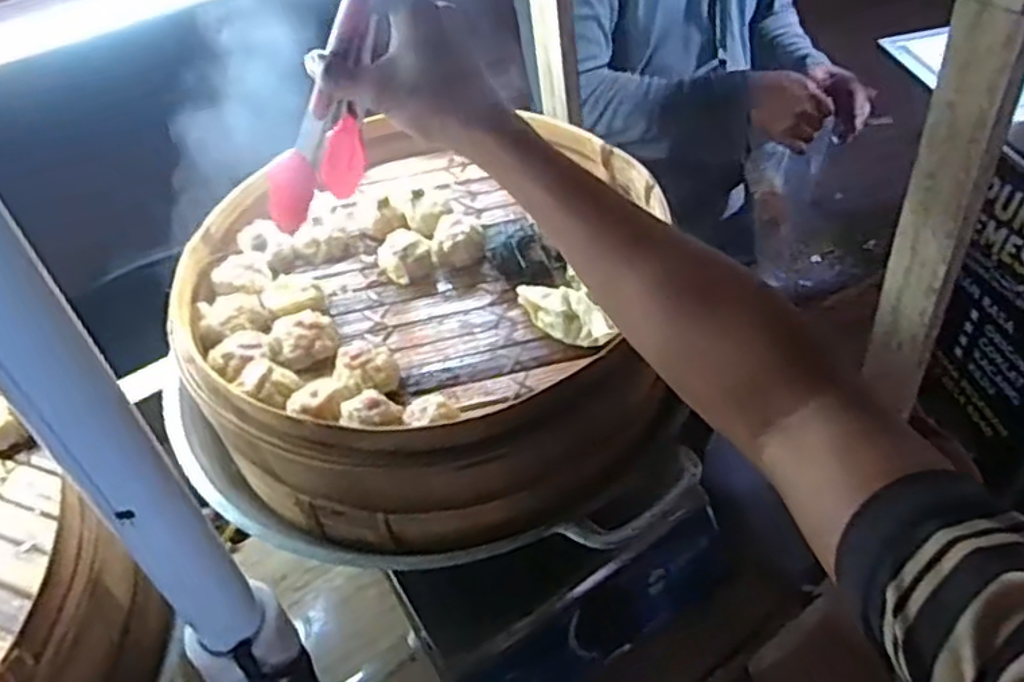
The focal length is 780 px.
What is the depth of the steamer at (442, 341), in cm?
63.1
